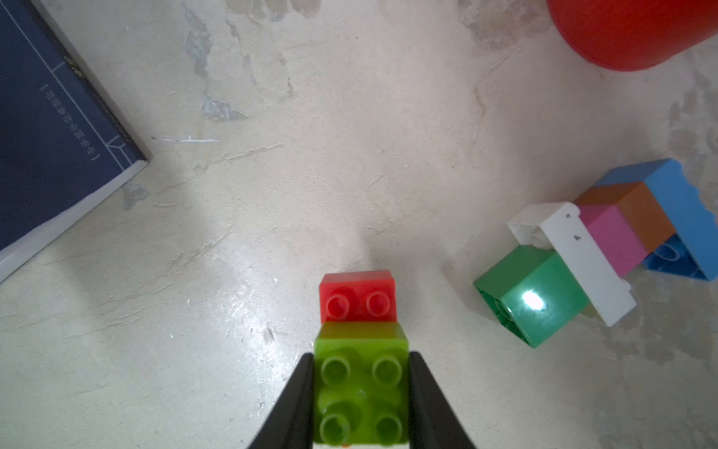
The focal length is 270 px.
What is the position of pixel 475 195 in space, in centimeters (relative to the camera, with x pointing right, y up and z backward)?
(7.4, 1.7, -16.9)

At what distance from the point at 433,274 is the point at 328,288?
86 millimetres

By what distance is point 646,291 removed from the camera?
6.80 inches

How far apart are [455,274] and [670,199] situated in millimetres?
116

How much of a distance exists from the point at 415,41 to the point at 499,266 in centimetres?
14.2

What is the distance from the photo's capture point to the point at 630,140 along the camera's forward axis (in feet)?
0.56

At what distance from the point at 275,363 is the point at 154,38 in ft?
0.66

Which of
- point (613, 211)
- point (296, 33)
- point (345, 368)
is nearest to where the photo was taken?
point (345, 368)

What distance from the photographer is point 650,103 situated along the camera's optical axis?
0.556ft

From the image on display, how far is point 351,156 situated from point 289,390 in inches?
4.88

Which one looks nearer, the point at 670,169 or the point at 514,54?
the point at 670,169

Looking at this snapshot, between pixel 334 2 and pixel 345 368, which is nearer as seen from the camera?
pixel 345 368

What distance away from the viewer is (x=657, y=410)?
0.17 m

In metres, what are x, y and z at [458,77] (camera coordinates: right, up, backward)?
(0.064, 0.087, -0.167)

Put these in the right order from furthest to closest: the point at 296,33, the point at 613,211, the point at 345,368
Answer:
the point at 296,33 > the point at 613,211 > the point at 345,368

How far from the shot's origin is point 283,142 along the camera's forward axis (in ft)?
0.55

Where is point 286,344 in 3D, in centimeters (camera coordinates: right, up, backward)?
(-4.6, -7.0, -17.0)

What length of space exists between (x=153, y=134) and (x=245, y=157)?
5.7 cm

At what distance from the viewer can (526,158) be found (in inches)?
6.65

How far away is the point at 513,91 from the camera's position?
168 mm

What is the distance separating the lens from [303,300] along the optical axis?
0.556ft

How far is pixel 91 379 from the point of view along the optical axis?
168 millimetres
